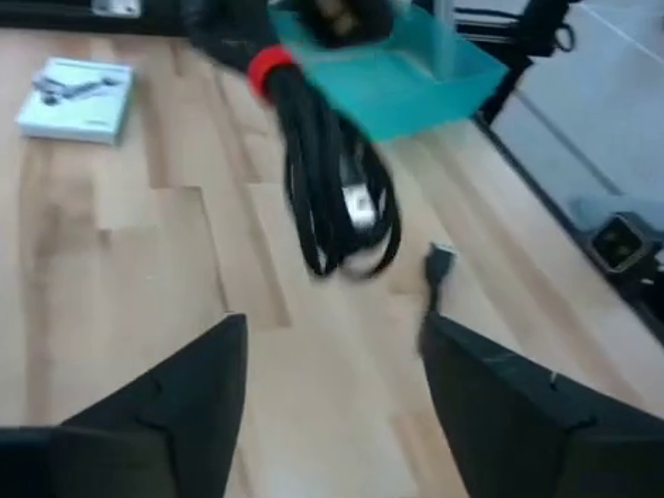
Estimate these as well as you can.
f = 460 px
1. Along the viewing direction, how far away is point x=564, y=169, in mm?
Maybe 2313 mm.
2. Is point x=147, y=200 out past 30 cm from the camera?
Yes
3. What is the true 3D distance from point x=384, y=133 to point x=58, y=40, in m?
Around 0.391 m.
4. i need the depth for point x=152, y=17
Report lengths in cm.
Roughly 55.0 cm.
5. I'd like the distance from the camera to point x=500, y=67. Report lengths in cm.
Point x=500, y=67 sits about 57.4 cm away.
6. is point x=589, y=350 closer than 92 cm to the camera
Yes
